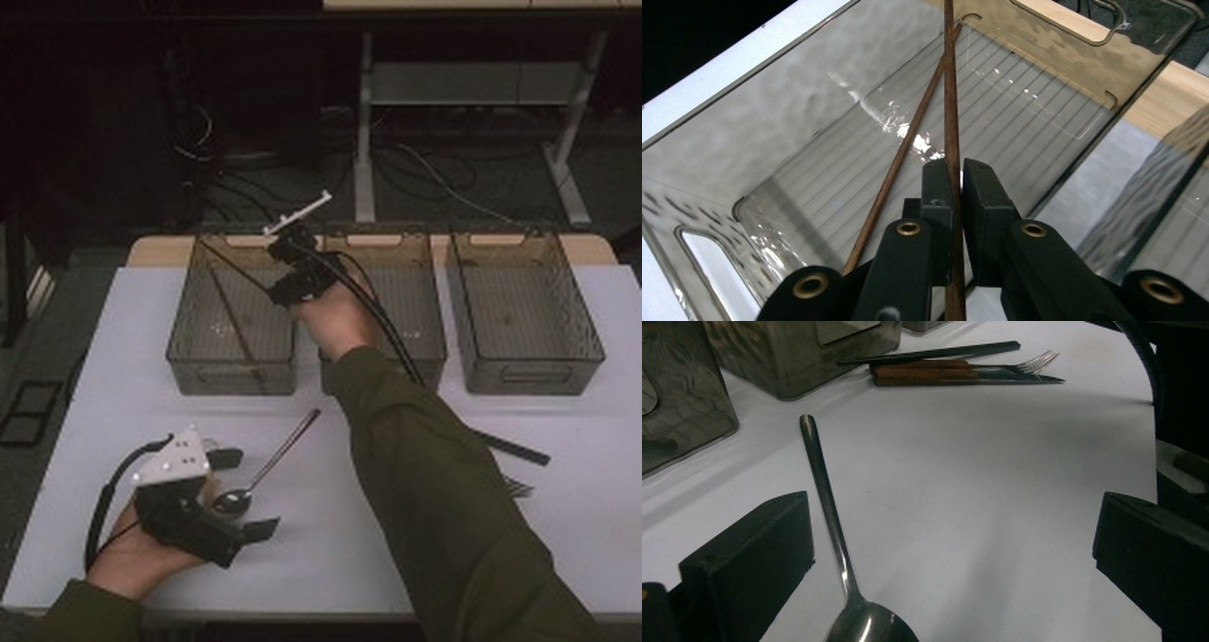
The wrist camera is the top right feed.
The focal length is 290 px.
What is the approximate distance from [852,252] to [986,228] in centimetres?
13.0

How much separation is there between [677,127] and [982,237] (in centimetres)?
16.0

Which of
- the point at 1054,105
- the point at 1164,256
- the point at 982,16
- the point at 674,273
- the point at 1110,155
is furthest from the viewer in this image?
the point at 982,16

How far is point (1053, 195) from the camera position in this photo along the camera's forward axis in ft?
0.615

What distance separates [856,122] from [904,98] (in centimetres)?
4.2

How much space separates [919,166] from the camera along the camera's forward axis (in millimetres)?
205

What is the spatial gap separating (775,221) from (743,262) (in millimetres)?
38

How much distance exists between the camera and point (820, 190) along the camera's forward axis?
0.669 feet

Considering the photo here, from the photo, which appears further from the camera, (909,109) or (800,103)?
(909,109)

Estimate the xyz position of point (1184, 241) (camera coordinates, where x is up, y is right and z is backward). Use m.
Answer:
(-0.048, 0.152, -0.170)

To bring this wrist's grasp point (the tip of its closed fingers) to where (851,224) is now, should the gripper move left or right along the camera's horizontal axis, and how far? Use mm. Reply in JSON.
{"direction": "left", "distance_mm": 58}

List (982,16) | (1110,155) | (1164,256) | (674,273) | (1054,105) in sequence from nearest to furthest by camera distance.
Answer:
(674,273), (1164,256), (1110,155), (1054,105), (982,16)

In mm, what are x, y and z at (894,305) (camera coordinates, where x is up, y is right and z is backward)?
(-24, -5, -47)

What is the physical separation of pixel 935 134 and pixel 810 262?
4.72 inches

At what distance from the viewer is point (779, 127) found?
0.625ft

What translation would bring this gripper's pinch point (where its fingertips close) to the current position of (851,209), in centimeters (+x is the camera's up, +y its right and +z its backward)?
(-2.6, -5.9, -8.4)

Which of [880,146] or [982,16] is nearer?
[880,146]

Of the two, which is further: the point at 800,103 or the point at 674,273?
the point at 800,103

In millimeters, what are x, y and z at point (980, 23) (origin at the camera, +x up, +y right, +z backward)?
(120, 49, -252)

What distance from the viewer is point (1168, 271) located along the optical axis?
16.4 centimetres

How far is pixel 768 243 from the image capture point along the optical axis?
0.192m

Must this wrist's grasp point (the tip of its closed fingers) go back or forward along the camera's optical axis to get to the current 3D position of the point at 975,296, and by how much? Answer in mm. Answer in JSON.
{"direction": "forward", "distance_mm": 56}

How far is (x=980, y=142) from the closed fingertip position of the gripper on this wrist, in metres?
0.103

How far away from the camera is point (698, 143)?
15.7cm

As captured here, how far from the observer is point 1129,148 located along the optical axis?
196mm

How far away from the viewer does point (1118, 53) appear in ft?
0.623

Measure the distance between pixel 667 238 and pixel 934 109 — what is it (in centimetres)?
17.0
